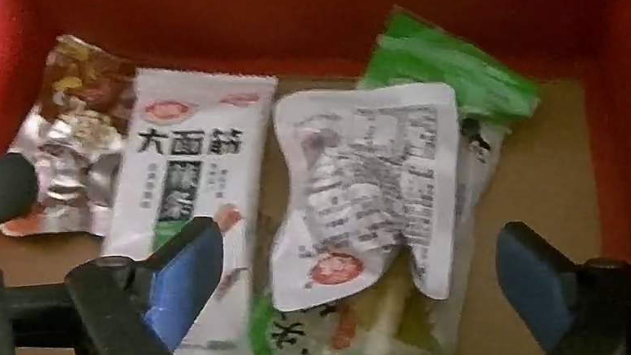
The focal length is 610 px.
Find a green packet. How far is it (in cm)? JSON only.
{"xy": [446, 70], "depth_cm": 22.6}
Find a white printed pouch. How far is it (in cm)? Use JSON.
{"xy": [372, 184], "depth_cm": 18.7}
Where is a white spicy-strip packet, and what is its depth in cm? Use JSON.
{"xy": [189, 168], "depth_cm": 22.6}
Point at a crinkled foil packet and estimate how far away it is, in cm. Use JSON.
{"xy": [78, 134], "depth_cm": 23.3}
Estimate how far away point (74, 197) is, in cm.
21.7
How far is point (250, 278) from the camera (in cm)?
19.8
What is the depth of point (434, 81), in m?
0.224
